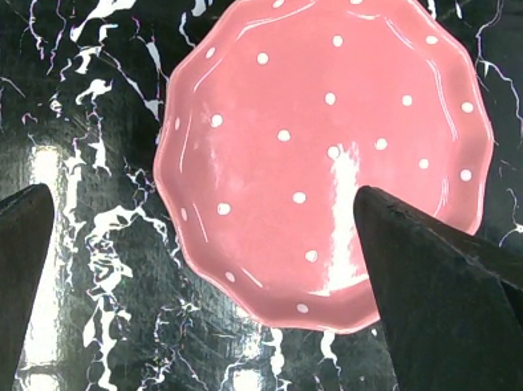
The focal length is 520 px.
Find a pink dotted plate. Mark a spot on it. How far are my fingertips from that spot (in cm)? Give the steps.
Where the fingertips would meet: pixel (207, 198), depth ≈ 14.9 cm
Pink dotted plate: pixel (325, 86), depth ≈ 29.4 cm
Ahead = object depth − fingertip depth = 29.4 − 14.9 = 14.5 cm
Right of the fingertips ≈ 6.5 cm
Down from the fingertips ≈ -4.4 cm
Distance = √(ahead² + right² + down²) = √(14.5² + 6.5² + (-4.4)²) = 16.5 cm
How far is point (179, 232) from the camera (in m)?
0.26
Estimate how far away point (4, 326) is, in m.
0.11
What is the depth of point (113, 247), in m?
0.31
